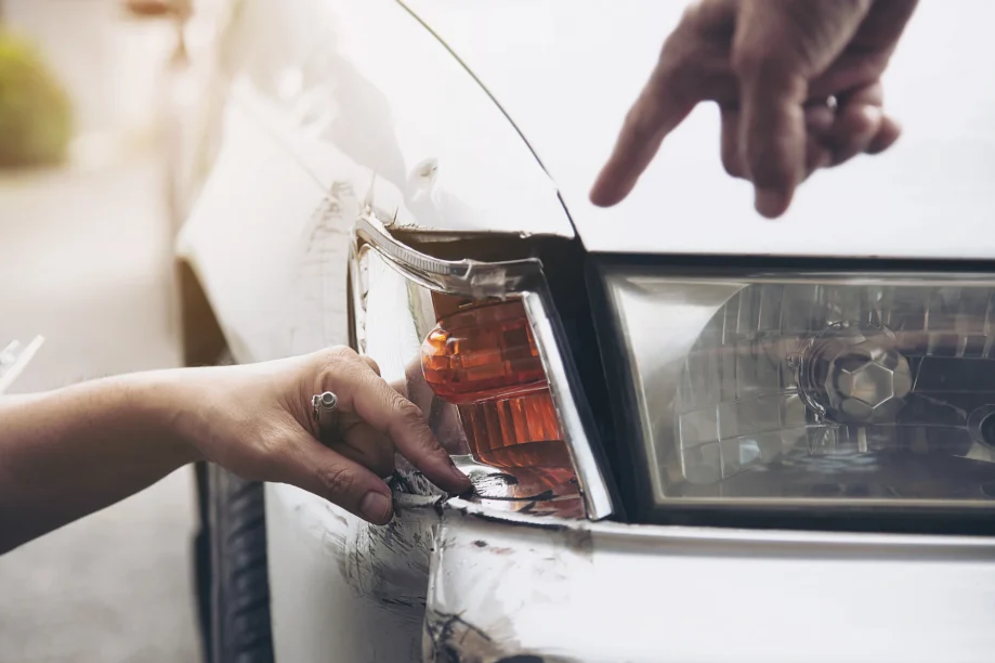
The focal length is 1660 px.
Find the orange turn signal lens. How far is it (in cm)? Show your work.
Pixel: (495, 384)
Edge pixels: (457, 311), (537, 464)
Span in the image = √((537 - 457)² + (464 - 311)²) = 173 px
Actual span ≈ 10.0 cm
Distance = focal length × actual span / span in the image = 1660 × 10.0 / 173 = 96.0 cm
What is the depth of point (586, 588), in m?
0.866
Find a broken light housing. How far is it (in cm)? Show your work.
Pixel: (483, 372)
Edge pixels: (365, 219), (596, 518)
Span in the image = √((596 - 365)² + (518 - 219)²) = 378 px
Actual span ≈ 22.0 cm
Distance = focal length × actual span / span in the image = 1660 × 22.0 / 378 = 96.6 cm
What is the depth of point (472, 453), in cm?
98.4
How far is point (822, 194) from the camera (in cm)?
94.9
